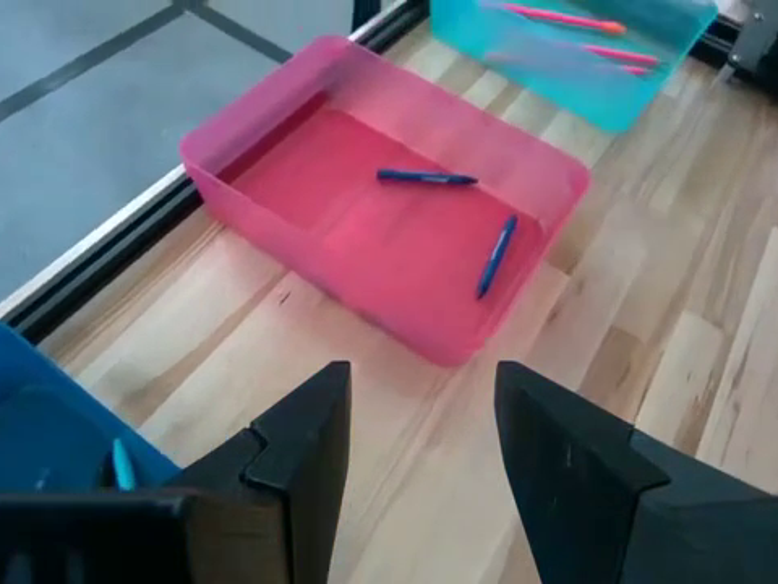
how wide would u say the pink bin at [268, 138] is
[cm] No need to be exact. Approximately 27 centimeters
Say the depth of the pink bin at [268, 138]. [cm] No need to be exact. Approximately 45 centimeters
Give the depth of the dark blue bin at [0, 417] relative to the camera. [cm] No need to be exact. Approximately 32 centimeters
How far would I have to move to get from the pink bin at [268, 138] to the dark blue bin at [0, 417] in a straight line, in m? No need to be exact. Approximately 0.28 meters
